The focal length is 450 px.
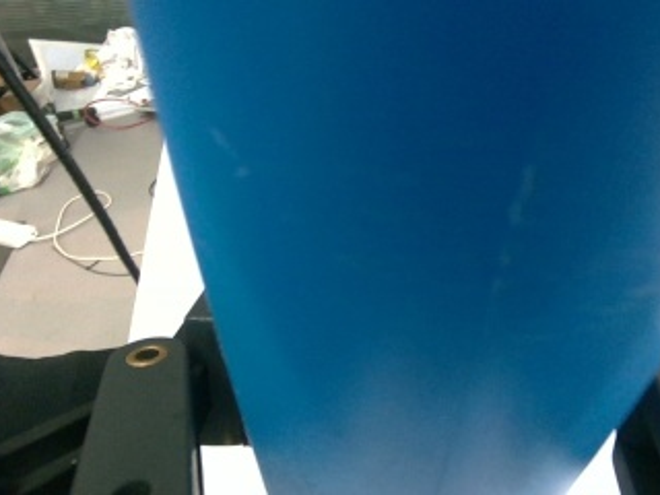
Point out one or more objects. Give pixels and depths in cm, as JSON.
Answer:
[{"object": "blue wall", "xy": [456, 227], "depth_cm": 4.3}]

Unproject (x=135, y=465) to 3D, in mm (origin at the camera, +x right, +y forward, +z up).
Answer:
(-24, 56, -27)

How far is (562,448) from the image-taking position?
6.7 centimetres

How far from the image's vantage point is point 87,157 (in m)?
2.212

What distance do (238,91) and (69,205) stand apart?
2.115 metres

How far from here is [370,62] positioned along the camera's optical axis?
0.036 meters

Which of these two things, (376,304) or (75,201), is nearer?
(376,304)

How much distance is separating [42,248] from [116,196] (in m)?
0.353

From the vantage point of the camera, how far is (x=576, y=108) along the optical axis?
3.6cm

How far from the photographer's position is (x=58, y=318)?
1342mm

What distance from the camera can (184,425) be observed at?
62 mm

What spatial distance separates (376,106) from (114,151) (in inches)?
98.55

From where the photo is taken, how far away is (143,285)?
300 mm

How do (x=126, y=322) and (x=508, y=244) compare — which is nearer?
(x=508, y=244)

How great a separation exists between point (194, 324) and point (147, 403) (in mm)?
19

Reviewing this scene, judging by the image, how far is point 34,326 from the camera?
132.2 cm

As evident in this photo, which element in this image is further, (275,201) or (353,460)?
(353,460)

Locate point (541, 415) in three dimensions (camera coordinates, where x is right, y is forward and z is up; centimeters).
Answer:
(2.9, 6.1, -2.3)
